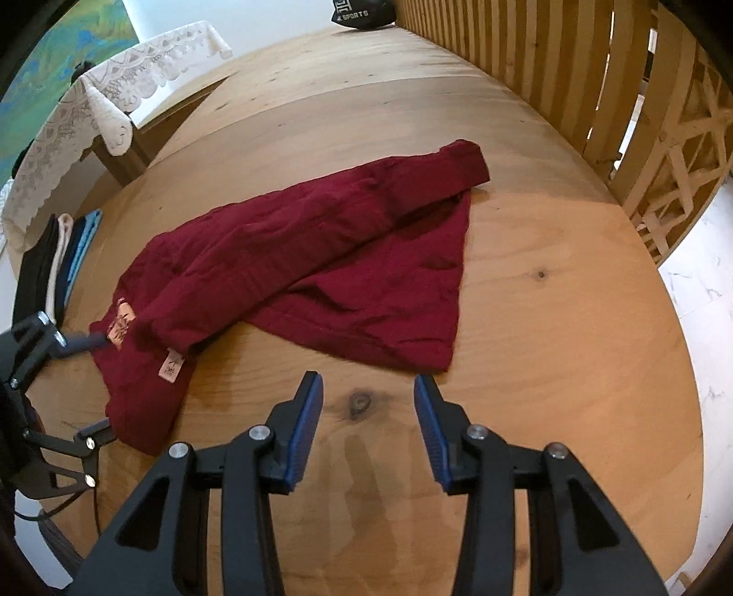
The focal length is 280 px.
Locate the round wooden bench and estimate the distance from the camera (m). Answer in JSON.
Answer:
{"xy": [572, 322], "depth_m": 0.150}

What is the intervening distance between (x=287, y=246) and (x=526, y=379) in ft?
0.555

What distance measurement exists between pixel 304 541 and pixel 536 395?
0.161m

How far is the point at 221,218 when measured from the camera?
196 millimetres

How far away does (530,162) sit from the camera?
22.1 cm

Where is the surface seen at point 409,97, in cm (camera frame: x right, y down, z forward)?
(5.8, -28.7, 31.3)

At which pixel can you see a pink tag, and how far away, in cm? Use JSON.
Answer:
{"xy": [170, 366], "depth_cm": 15.9}

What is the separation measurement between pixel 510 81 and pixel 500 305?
40.8cm

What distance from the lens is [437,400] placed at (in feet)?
0.311

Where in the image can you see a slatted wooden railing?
(572, 78)

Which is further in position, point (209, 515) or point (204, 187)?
point (204, 187)

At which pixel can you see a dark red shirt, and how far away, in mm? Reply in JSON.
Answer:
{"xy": [316, 258], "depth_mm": 182}

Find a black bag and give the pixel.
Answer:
(361, 14)

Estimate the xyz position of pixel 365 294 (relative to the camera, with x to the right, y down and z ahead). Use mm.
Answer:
(-1, -6, 175)

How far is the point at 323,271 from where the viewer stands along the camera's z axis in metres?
0.186

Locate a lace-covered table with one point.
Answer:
(91,104)

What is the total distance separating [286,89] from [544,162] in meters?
0.485

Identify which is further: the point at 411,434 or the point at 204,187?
the point at 204,187

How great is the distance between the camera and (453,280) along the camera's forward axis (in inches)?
6.74

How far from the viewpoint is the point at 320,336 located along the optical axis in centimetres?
17.2

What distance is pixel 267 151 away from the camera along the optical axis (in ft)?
0.986

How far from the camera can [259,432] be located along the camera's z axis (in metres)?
0.075
